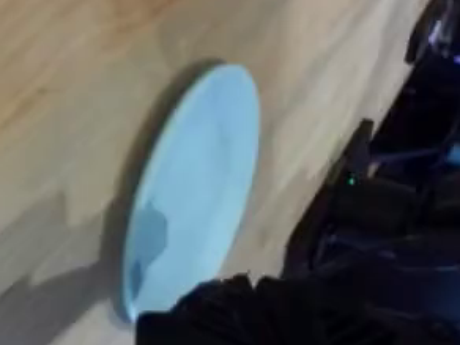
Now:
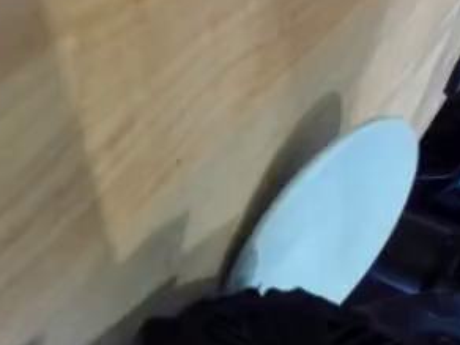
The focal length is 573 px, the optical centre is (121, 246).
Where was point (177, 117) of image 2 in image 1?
[25, 44]
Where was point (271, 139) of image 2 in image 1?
[163, 82]
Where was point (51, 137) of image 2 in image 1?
out of view
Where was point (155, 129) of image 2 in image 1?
[1, 53]
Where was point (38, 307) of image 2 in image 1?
out of view
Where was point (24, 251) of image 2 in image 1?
out of view
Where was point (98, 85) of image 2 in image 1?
out of view
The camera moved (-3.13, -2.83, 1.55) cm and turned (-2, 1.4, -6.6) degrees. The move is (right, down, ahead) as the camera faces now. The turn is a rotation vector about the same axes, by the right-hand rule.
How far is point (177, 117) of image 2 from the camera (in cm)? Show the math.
In image 1: (25, 44)
Lens distortion: small
Corrected for the turn = (25, 44) rotated by (2, -1.4, 6.6) degrees = (35, 10)
Parallax in x = 35 - 177 = -142 px
Pixels from centre = 35 - 121 = -86 px
Depth = (focal length * move right - pixels from centre * move ahead) / parallax = (573 * (-3.13) - (-86) * 1.55) / (-142) = (-1793.49 - (-133.3)) / (-142) = -1660.19 / (-142) = 11.7 cm
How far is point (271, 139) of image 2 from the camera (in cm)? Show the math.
In image 1: (163, 82)
Lens distortion: small
Corrected for the turn = (163, 82) rotated by (2, -1.4, 6.6) degrees = (169, 66)
Parallax in x = 169 - 271 = -102 px
Pixels from centre = 169 - 121 = 48 px
Depth = (focal length * move right - pixels from centre * move ahead) / parallax = (573 * (-3.13) - 48 * 1.55) / (-102) = (-1793.49 - 74.4) / (-102) = -1867.89 / (-102) = 18.3 cm
